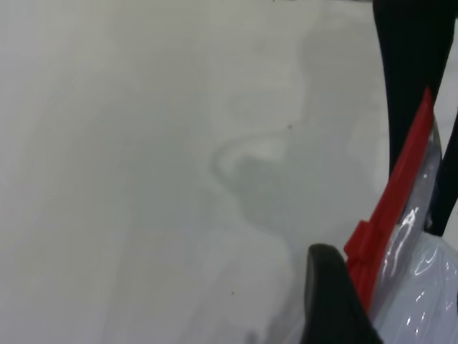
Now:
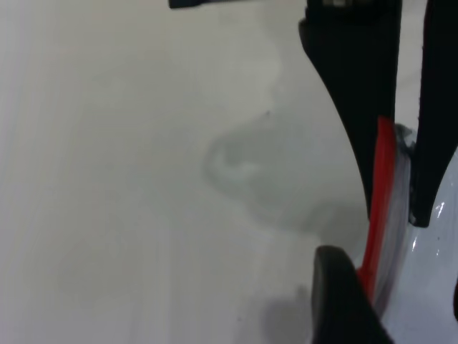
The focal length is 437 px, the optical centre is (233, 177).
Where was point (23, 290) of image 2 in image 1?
[32, 227]
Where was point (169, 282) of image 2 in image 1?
[172, 248]
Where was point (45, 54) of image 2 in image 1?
[99, 33]
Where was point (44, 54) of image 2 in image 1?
[98, 32]
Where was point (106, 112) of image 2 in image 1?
[144, 93]
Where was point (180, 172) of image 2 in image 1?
[201, 157]
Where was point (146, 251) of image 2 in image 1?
[156, 216]
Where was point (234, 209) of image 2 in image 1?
[243, 198]
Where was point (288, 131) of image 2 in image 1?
[303, 145]
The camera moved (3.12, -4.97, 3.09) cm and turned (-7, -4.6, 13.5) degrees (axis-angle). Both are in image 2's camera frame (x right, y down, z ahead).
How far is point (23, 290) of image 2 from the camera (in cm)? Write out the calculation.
Same point in image 1: (32, 227)
Lens distortion: small
Without the rotation = (32, 227) rotated by (7, 4.6, -13.5) degrees = (85, 213)
Shift in y = 213 - 290 = -77 px
Pixels from centre = 213 - 177 = 36 px
Depth = (focal length × move down - pixels from centre × move ahead) / shift = (437 × (-4.97) - 36 × 3.09) / (-77) = (-2171.89 - 111.24) / (-77) = -2283.13 / (-77) = 29.7 cm
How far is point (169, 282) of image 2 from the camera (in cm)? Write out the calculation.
Same point in image 1: (172, 248)
Lens distortion: small
Without the rotation = (172, 248) rotated by (7, 4.6, -13.5) degrees = (219, 202)
Shift in y = 202 - 282 = -80 px
Pixels from centre = 202 - 177 = 25 px
Depth = (focal length × move down - pixels from centre × move ahead) / shift = (437 × (-4.97) - 25 × 3.09) / (-80) = (-2171.89 - 77.25) / (-80) = -2249.14 / (-80) = 28.1 cm
